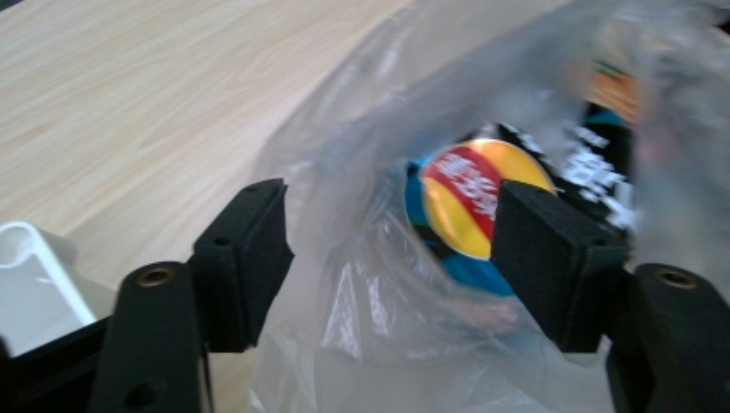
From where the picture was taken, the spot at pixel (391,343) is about 0.217 meters away.
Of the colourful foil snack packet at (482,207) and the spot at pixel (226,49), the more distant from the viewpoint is the spot at pixel (226,49).
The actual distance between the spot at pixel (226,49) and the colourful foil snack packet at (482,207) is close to 0.228 meters.
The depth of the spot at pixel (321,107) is 0.270 meters.
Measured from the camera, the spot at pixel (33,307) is 0.186 meters away.
